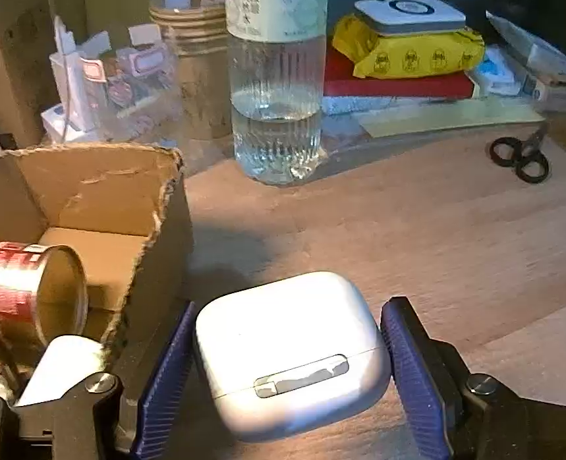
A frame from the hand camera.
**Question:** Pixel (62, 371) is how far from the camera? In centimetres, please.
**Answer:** About 13.8 centimetres.

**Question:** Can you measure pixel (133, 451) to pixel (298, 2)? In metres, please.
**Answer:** About 0.209 metres.

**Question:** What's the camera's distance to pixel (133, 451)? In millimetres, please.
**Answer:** About 66 millimetres.

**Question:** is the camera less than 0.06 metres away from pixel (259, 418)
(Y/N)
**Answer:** N.

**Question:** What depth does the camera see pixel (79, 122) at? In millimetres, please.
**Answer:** About 272 millimetres.

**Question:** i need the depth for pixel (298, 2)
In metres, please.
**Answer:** About 0.191 metres.

